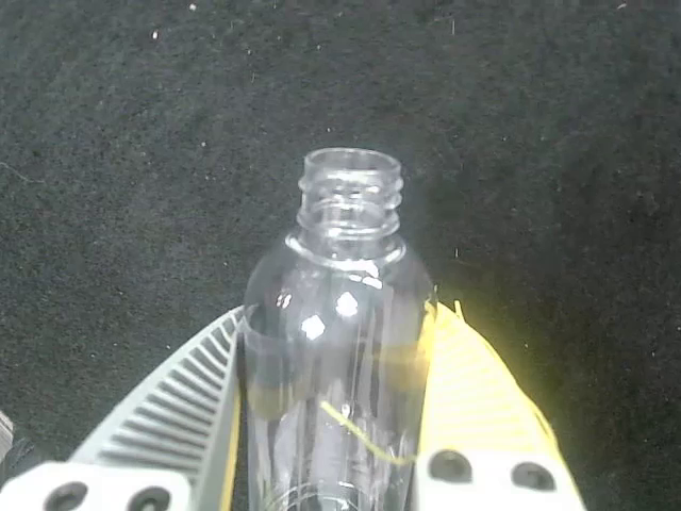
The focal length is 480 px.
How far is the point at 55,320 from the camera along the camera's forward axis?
0.185 m

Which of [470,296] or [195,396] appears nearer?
[195,396]

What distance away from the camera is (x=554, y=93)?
15.2 cm

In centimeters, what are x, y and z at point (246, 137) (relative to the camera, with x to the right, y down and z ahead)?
(-2.7, -3.7, 16.3)

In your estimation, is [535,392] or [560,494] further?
[535,392]

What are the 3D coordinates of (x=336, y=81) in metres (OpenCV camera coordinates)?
(0.003, -0.054, 0.156)

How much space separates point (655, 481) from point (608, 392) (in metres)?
0.044

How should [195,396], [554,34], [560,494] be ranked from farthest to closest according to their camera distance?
[554,34] > [195,396] > [560,494]

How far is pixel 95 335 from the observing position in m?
0.185

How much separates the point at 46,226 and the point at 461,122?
0.150 m

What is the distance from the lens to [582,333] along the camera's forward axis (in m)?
0.170

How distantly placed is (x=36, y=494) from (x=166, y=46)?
13.5 cm

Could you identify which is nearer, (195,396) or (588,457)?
(195,396)

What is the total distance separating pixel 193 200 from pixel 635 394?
0.565 feet

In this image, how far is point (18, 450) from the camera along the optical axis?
0.656 ft

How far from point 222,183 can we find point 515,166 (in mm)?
98

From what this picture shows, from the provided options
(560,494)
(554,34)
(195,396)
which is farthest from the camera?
(554,34)

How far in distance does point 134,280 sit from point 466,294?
0.120m

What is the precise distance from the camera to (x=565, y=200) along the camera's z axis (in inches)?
6.29

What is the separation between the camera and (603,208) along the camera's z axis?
0.159 meters

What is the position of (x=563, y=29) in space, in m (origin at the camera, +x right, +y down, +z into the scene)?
(0.072, -0.067, 0.148)

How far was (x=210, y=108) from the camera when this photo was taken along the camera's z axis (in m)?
0.162

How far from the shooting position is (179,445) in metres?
0.084
